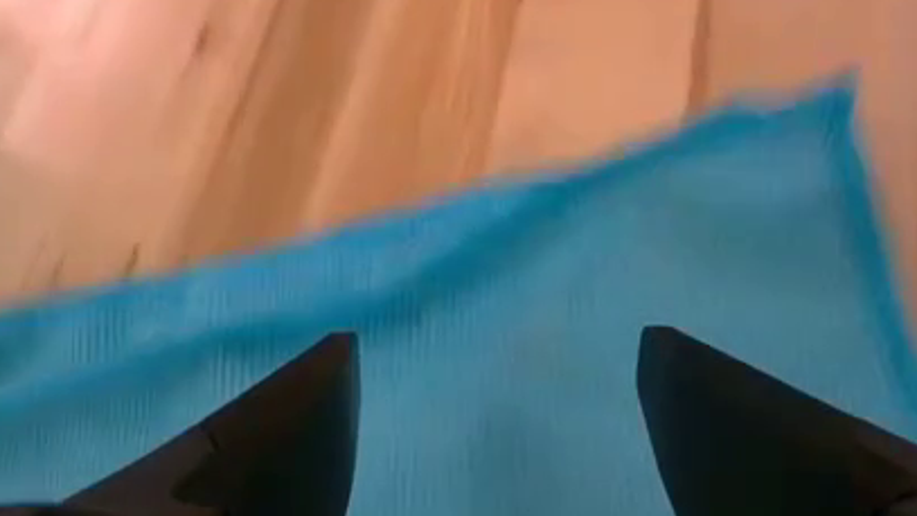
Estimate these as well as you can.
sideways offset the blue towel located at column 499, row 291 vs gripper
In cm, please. Probably 0.5 cm to the right.
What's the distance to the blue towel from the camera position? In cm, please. Looks like 15.5 cm.
